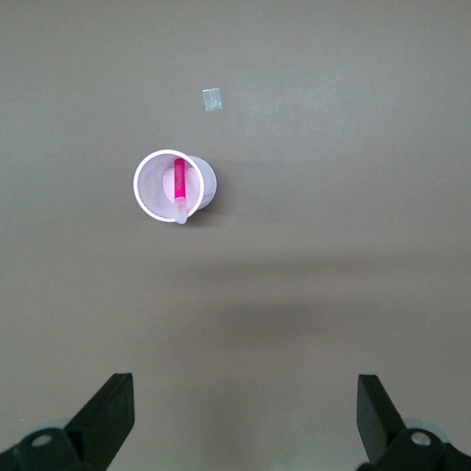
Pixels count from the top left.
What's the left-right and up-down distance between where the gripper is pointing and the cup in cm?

left by 15.6 cm; up by 11.1 cm

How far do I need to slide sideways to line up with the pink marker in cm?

left by 11.1 cm

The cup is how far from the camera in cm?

53.4 cm

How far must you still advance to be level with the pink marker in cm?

35.1 cm

